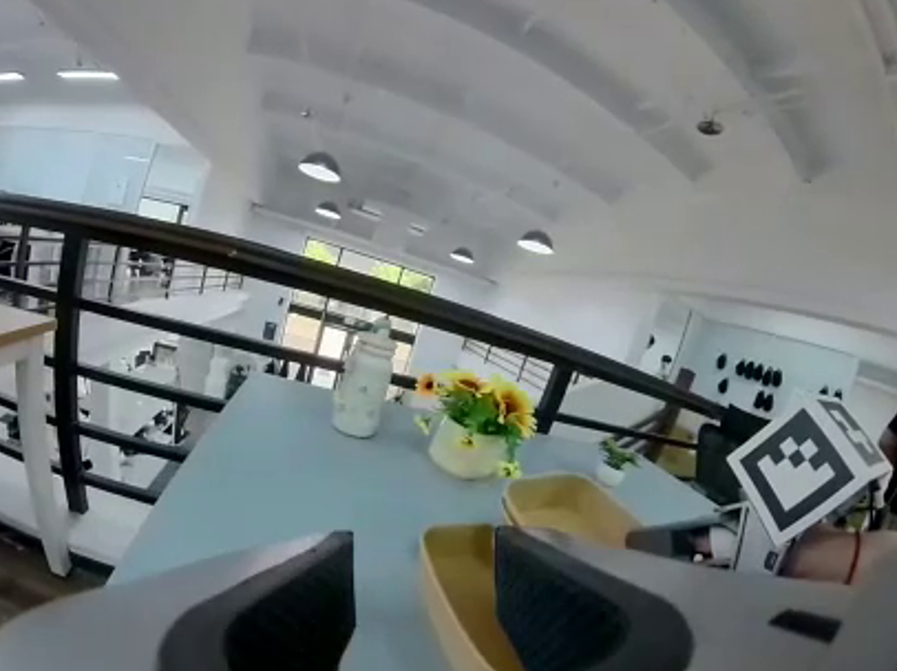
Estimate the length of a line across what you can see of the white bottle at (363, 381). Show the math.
Real size ≈ 17.9 cm
Endpoints: (351, 433), (377, 323)
Apparent size = √((377 − 351)² + (433 − 323)²) = 113 px
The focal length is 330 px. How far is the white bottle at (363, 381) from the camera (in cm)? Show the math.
Depth = focal length × real size / apparent size = 330 × 17.9 / 113 = 52.3 cm
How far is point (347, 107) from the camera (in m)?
3.66
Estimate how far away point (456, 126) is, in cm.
372.5
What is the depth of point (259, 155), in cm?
451.5
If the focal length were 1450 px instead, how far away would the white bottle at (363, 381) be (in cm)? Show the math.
Depth = focal length × real size / apparent size = 1450 × 17.9 / 113 = 229.7 cm
